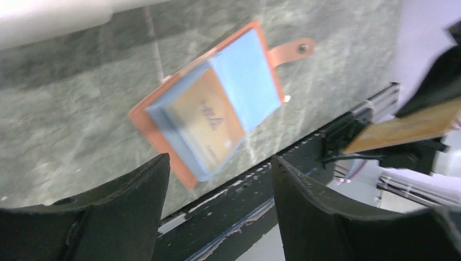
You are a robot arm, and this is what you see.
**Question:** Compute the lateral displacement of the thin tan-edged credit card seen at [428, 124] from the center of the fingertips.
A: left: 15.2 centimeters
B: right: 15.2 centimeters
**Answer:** B

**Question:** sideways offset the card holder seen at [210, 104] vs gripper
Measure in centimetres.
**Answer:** Left: 1.3 centimeters.

